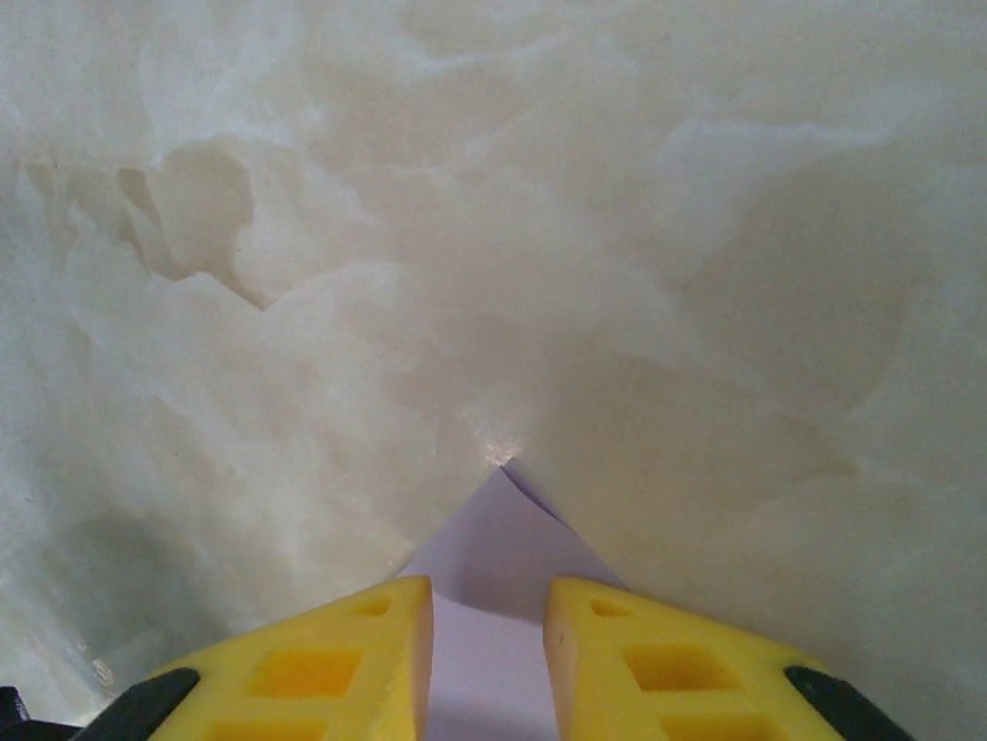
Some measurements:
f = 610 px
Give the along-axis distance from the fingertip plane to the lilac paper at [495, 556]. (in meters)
0.006
